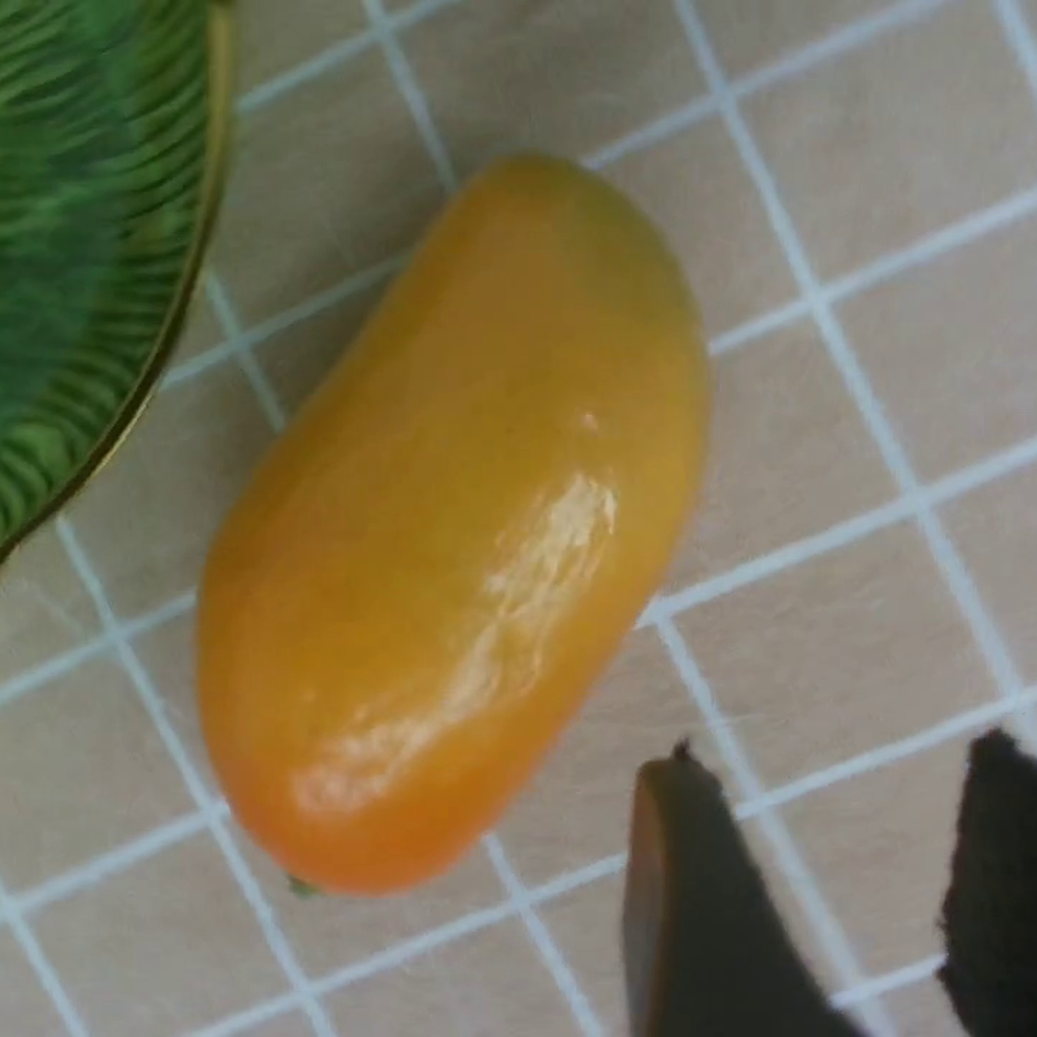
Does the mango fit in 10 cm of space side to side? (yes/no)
yes
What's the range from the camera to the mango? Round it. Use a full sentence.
Judging by eye, the mango is 20 cm from the camera.
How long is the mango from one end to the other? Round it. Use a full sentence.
Based on the photo, the length of the mango is estimated at 11 cm.
